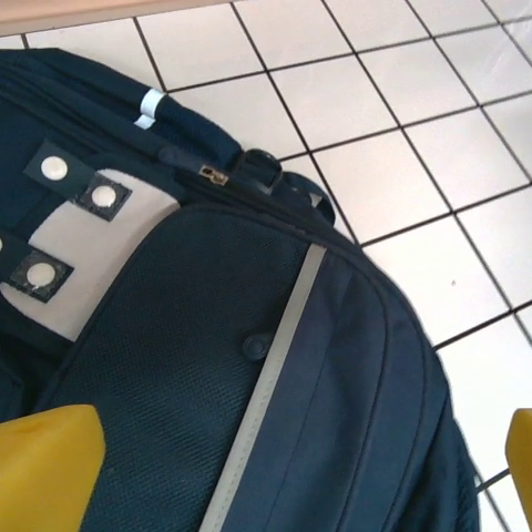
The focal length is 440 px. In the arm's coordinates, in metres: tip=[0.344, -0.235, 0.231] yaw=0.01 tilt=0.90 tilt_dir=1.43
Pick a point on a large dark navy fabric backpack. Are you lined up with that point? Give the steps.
Large dark navy fabric backpack: at (180, 232)
Spot straight below the gripper: (242, 454)
Offset right in the image: about -0.048 m
Offset up in the image: about 0.118 m
Image right, in the arm's axes = (cos(yaw), sin(yaw)) = (cos(0.01), sin(0.01)) = (1.000, 0.010)
Image up, in the arm's axes = (-sin(yaw), cos(yaw)) = (-0.010, 1.000)
Move = offset right * image right + offset up * image up = -0.048 * (1.000, 0.010) + 0.118 * (-0.010, 1.000) = (-0.049, 0.118) m
Target = tip + move = (0.344, -0.235) + (-0.049, 0.118) = (0.295, -0.117) m
Distance to move = sqrt((-0.049)^2 + 0.118^2) = 0.128 m
Lined up (within 0.02 m)? 0.128 >= 0.02, so no
